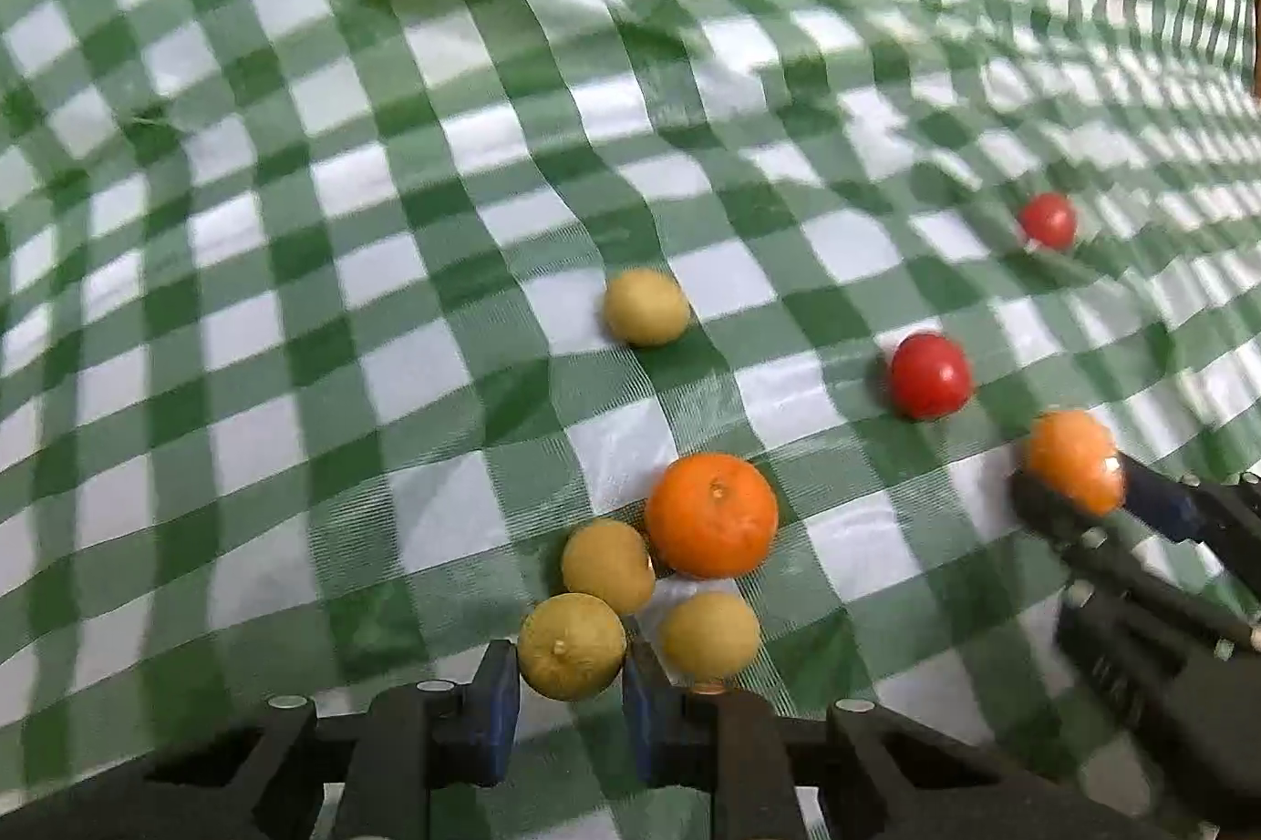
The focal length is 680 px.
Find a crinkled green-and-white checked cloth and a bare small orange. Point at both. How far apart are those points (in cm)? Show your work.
Crinkled green-and-white checked cloth: at (285, 183), depth ~ 26.5 cm
Bare small orange: at (711, 516), depth ~ 18.5 cm
Gap in the image plane ~ 22.3 cm
Depth gap = 26.5 - 18.5 = 8.0 cm
Straight-line distance = sqrt(gap in the image plane**2 + depth gap**2) = sqrt(22.3**2 + 8.0**2) = 23.7 cm
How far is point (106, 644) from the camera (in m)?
0.17
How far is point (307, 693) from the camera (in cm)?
17.6
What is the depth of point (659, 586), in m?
0.20
